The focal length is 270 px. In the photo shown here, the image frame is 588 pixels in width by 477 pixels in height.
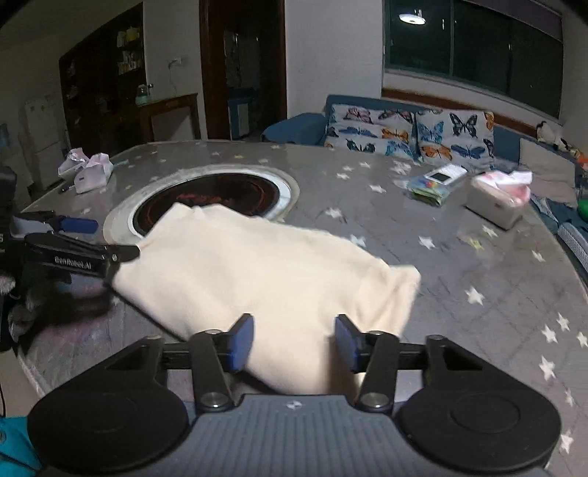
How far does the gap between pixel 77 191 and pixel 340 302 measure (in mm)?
624

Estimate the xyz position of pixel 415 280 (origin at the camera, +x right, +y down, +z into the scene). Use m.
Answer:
(0.106, 0.023, 0.220)

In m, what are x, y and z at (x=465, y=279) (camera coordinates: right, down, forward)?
(0.180, 0.026, 0.245)

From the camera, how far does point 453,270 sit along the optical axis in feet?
0.840

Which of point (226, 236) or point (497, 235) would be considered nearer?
point (226, 236)

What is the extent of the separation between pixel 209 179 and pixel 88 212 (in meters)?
0.245

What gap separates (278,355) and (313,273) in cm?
8.4

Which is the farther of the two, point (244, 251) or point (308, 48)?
point (308, 48)

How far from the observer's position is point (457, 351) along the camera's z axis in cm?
7.2

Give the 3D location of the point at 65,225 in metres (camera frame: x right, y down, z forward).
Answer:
(-0.273, -0.035, 0.240)

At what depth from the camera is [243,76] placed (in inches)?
138.22

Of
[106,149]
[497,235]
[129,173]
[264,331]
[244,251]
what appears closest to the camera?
[264,331]

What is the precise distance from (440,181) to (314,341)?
411 millimetres

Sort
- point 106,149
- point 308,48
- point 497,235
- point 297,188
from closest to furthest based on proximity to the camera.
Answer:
1. point 497,235
2. point 297,188
3. point 308,48
4. point 106,149

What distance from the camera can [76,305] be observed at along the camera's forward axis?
218 millimetres

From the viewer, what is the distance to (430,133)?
1585 millimetres

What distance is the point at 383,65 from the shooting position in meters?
1.645

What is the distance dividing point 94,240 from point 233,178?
0.268m

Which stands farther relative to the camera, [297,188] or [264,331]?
[297,188]

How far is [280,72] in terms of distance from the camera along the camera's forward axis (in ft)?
6.255

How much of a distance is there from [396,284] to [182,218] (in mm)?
236

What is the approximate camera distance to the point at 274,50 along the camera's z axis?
315.8 centimetres

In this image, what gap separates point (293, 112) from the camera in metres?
2.094
